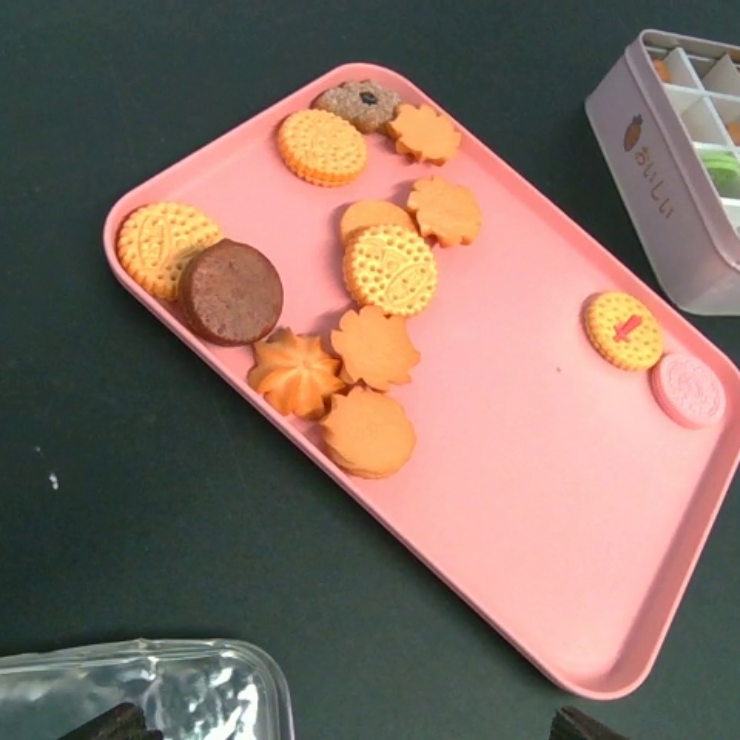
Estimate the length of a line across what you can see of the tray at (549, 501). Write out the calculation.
Physical size ≈ 30.5 cm
Edges: (222, 136), (691, 566)
Size in pixels = √((691 - 222)² + (566 - 136)²) = 636 px
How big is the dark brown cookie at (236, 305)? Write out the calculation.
Physical size ≈ 4.2 cm
Edges: (205, 249), (256, 339)
Size in pixels = √((256 - 205)² + (339 - 249)²) = 103 px
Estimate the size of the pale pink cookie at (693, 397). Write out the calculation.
Physical size ≈ 4.4 cm
Edges: (664, 355), (711, 424)
Size in pixels = √((711 - 664)² + (424 - 355)²) = 83 px
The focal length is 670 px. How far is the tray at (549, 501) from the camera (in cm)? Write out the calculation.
Distance from the camera = focal length × physical size / size in pixels = 670 × 30.5 / 636 = 32.1 cm
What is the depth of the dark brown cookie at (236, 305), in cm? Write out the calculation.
Distance from the camera = focal length × physical size / size in pixels = 670 × 4.2 / 103 = 27.3 cm
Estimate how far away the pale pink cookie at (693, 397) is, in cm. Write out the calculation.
Distance from the camera = focal length × physical size / size in pixels = 670 × 4.4 / 83 = 35.5 cm
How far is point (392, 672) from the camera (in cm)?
25.6
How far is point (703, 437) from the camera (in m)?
0.359
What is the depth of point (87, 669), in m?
0.221
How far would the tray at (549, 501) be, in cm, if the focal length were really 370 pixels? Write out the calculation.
Distance from the camera = focal length × physical size / size in pixels = 370 × 30.5 / 636 = 17.7 cm
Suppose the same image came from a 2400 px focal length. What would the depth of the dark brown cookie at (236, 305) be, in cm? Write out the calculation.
Distance from the camera = focal length × physical size / size in pixels = 2400 × 4.2 / 103 = 97.9 cm
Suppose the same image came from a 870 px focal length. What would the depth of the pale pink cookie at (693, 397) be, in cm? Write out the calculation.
Distance from the camera = focal length × physical size / size in pixels = 870 × 4.4 / 83 = 46.1 cm
